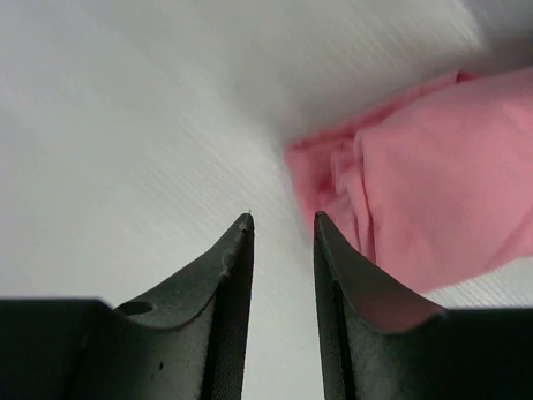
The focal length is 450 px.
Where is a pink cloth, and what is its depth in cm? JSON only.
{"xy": [437, 183], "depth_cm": 19.1}
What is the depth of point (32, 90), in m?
0.219
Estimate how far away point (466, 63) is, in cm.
21.5
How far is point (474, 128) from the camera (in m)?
0.182
